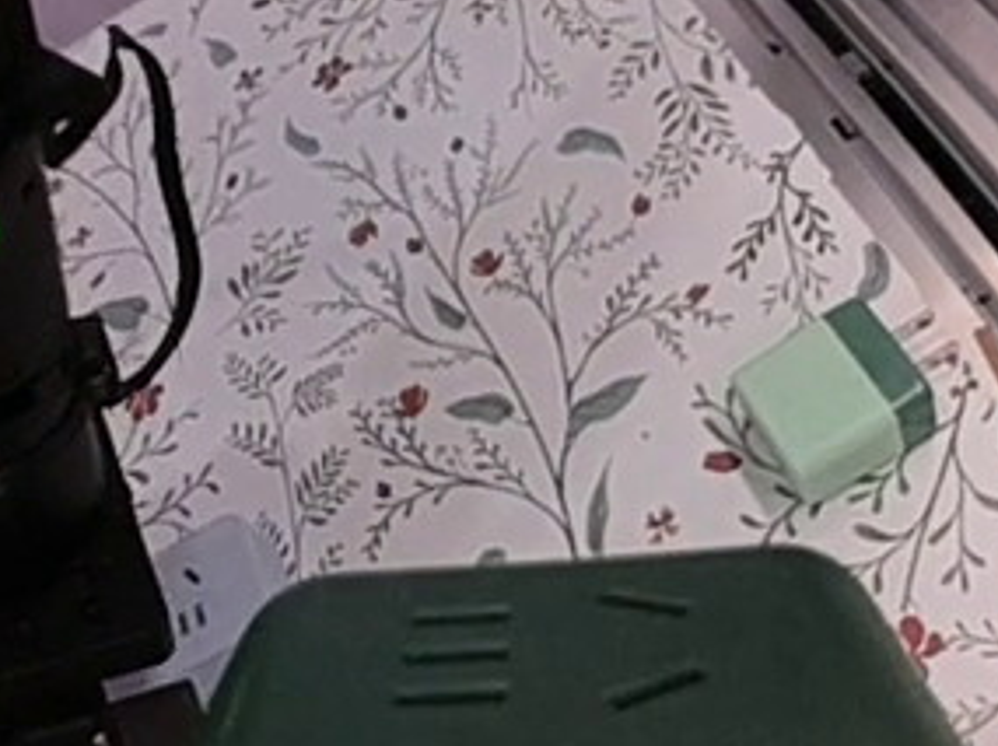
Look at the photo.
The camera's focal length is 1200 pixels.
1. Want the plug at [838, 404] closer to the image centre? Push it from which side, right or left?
right
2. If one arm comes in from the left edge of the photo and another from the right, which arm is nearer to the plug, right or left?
right
